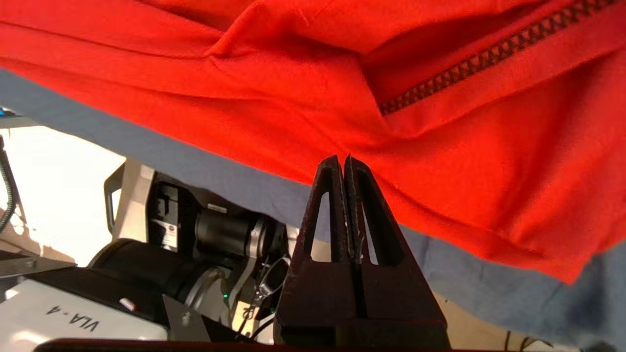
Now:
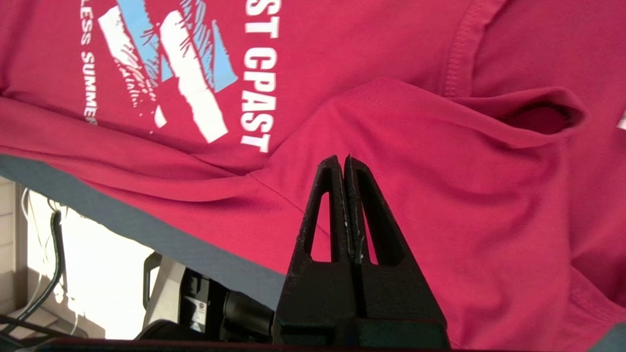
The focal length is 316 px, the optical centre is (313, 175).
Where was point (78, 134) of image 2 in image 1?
out of view
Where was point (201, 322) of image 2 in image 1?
[173, 245]
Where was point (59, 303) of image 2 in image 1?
[20, 235]
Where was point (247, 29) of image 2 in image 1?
out of view
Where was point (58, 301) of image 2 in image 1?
[19, 232]
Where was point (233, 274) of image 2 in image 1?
[192, 163]
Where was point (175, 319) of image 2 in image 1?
[143, 240]
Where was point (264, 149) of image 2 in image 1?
out of view
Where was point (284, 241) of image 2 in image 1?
[252, 102]
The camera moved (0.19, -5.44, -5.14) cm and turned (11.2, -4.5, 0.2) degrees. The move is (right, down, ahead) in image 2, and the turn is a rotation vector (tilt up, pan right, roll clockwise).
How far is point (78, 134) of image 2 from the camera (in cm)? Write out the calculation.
Match in image 1: out of view, so can't triangulate
Depth by eye ≈ 28.9 cm
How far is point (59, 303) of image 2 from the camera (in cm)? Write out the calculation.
Match in image 1: (20, 235)
Lens distortion: small
With the camera's turn undone = (20, 235) rotated by (-11.2, 4.5, -0.2) degrees = (49, 297)
Disparity in x = 49 - 59 = -10 px
Pixels from centre = 49 - 313 = -264 px
Depth = (focal length · move right - pixels from centre · move ahead) / disparity = (316 · 0.19 - (-264) · (-5.14)) / (-10) = (60.04 - 1356.96) / (-10) = -1296.92 / (-10) = 129.7 cm
